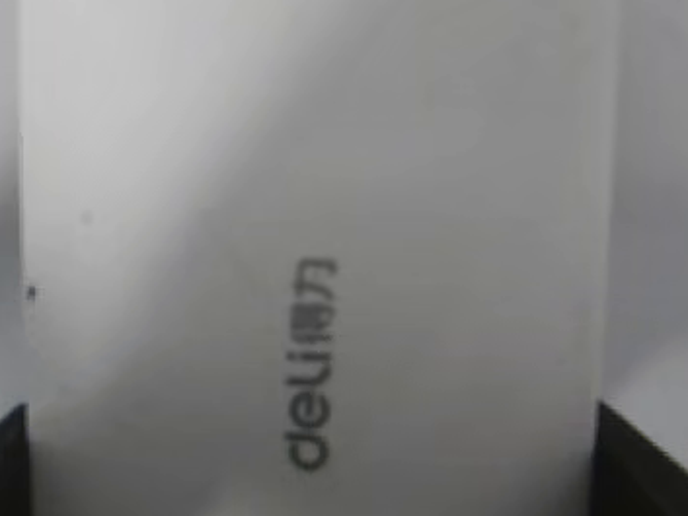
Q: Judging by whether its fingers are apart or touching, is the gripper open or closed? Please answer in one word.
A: Open
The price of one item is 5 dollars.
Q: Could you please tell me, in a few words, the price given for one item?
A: 5 dollars
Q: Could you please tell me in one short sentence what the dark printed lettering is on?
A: The dark lettering is on the pale, flat-faced object.
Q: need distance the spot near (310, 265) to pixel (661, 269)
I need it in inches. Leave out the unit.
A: 2.9
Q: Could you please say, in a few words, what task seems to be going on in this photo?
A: Grasping or handling an object
